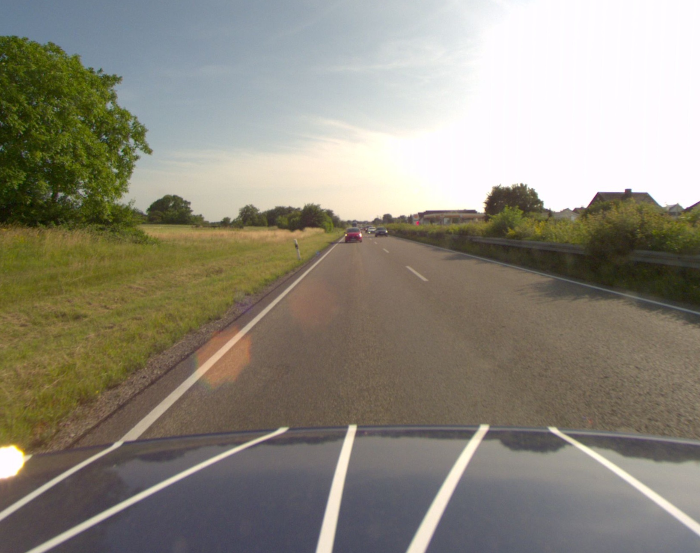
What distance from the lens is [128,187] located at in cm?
2131

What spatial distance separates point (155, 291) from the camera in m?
11.3

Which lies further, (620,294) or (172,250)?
(172,250)

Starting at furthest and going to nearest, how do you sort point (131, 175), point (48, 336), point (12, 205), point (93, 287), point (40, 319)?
1. point (131, 175)
2. point (12, 205)
3. point (93, 287)
4. point (40, 319)
5. point (48, 336)

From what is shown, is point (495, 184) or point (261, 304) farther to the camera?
point (495, 184)

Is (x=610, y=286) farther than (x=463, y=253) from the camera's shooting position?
No

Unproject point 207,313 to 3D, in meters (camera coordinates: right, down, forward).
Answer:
(-2.76, 0.69, 7.74)

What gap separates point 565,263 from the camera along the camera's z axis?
1277 centimetres

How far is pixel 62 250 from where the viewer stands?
13243 mm

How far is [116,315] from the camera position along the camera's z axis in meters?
8.35

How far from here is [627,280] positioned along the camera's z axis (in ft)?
30.5

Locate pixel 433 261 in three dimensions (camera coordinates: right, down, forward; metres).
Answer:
(3.75, -0.74, 17.40)

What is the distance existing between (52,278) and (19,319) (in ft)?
11.1

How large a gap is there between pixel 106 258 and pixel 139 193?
9362 millimetres

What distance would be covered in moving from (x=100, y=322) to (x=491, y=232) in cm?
1696

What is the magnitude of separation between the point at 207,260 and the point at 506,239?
555 inches

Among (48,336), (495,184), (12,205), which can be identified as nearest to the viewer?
(48,336)

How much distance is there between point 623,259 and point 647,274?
1.95ft

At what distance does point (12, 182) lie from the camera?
54.7ft

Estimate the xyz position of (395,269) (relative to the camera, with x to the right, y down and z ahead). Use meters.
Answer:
(1.73, -0.33, 14.81)

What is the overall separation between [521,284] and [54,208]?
68.8 ft

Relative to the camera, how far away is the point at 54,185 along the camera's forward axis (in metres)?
19.2

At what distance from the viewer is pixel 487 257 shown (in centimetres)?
1774
